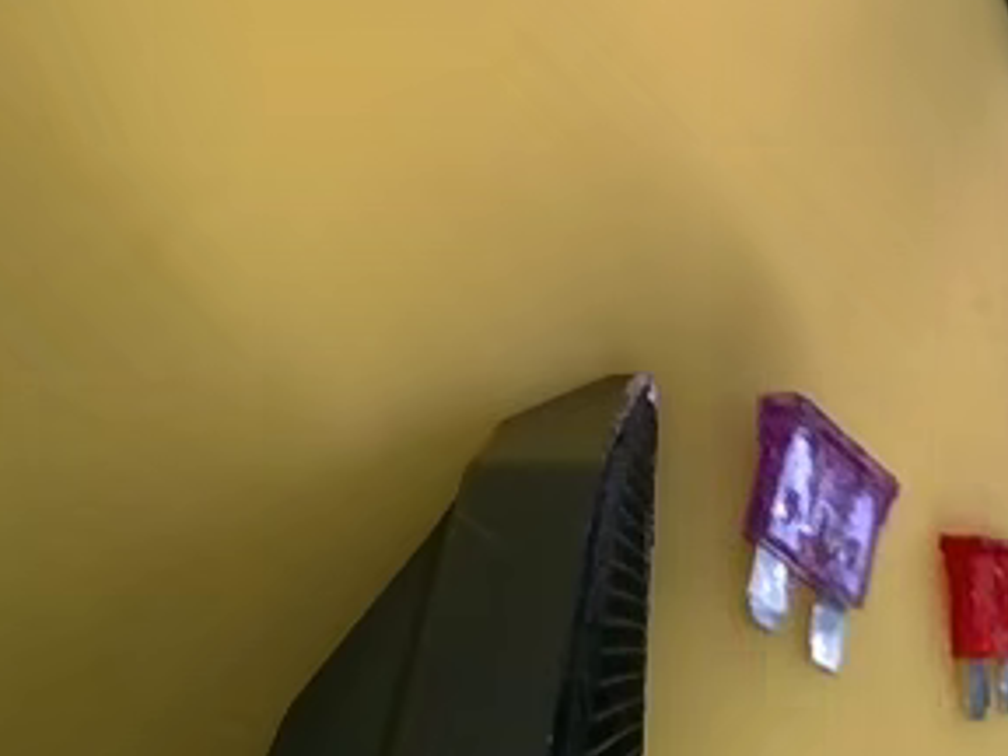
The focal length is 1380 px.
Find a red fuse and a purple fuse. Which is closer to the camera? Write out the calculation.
Red fuse: at (995, 575), depth ≈ 14.4 cm
Purple fuse: at (824, 498), depth ≈ 11.8 cm
Compare the depths: 11.8 < 14.4
Closer to the camera: purple fuse
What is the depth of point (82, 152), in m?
0.070
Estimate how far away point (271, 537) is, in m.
0.074
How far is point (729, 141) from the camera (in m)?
0.122
